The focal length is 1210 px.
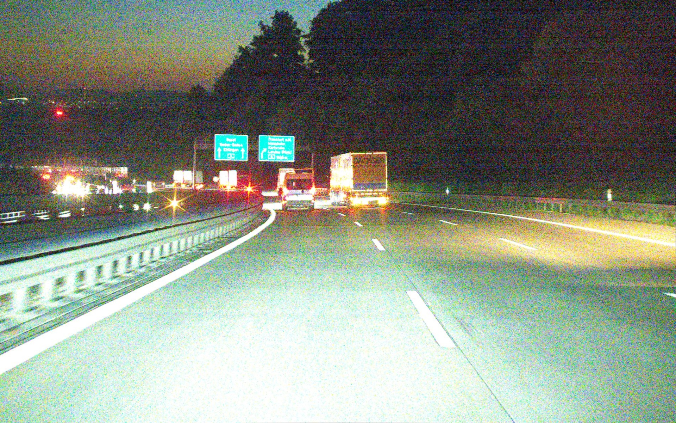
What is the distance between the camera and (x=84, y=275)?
16.5 meters

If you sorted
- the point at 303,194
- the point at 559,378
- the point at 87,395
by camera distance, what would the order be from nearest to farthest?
the point at 87,395, the point at 559,378, the point at 303,194

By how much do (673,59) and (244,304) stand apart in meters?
62.1

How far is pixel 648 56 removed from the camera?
74.8m

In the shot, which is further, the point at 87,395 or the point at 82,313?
the point at 82,313

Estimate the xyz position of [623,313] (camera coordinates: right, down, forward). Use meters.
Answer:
(3.60, 1.32, 15.06)

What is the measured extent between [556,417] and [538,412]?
20cm

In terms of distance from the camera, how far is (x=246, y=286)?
1893cm

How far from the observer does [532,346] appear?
1193 cm

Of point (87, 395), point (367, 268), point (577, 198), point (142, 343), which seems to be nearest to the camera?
point (87, 395)

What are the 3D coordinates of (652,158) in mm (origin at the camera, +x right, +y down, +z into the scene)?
(16402, -2484, 62395)

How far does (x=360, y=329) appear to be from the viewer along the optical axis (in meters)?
13.3

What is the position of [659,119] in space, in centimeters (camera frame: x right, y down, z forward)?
(1849, -497, 6880)

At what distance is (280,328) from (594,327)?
139 inches

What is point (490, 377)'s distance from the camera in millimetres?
9911

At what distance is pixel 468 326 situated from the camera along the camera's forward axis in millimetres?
13572

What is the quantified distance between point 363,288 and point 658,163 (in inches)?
1834

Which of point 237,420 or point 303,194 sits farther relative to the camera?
point 303,194

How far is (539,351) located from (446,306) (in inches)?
171

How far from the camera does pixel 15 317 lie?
1370 cm

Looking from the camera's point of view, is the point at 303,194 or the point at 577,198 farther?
the point at 303,194

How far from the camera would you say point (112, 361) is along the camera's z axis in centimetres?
1065

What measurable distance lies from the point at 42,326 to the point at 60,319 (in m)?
0.89
